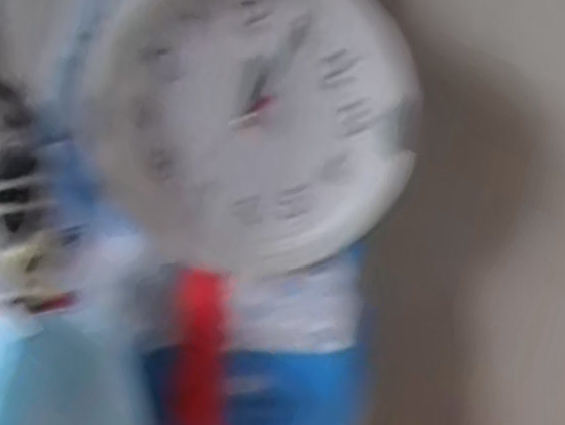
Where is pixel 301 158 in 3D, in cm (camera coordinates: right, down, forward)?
(1.0, -2.7, 40.0)

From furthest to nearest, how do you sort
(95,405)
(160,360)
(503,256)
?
(503,256) > (160,360) > (95,405)

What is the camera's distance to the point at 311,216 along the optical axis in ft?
1.35

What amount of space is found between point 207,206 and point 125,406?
0.348 feet

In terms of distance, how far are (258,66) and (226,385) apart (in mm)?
172

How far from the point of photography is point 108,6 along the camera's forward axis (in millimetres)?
402

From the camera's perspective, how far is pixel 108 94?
40.7 centimetres

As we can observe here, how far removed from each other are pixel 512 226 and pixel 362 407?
0.18m

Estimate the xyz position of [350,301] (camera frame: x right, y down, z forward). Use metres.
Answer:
(0.036, 0.047, 0.419)

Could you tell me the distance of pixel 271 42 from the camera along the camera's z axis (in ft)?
1.29

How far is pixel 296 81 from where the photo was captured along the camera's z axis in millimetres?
394

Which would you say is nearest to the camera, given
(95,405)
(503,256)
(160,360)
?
(95,405)

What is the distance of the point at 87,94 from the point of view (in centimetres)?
40.4

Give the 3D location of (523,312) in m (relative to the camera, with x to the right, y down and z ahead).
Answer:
(0.168, 0.070, 0.544)

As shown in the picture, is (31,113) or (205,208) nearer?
(31,113)

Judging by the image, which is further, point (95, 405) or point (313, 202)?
point (313, 202)

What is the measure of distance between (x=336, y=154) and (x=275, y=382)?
0.425 feet

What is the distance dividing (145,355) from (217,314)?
0.05 metres

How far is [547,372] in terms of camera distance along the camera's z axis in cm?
54.2

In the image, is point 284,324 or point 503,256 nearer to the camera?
point 284,324

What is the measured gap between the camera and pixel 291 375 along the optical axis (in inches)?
16.91

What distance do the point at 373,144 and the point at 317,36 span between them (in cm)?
6.1

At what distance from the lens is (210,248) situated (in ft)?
1.38
